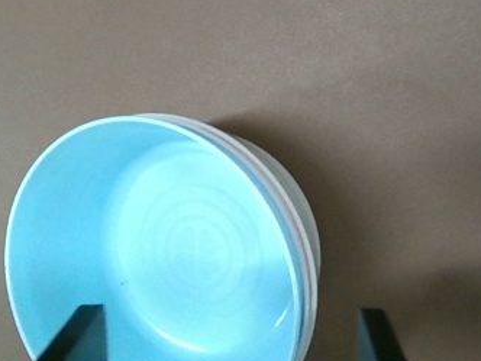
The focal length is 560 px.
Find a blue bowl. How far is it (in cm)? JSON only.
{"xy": [155, 219], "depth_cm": 24.1}
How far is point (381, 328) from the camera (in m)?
0.139
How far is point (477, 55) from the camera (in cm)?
20.4
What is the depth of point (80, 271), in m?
0.231
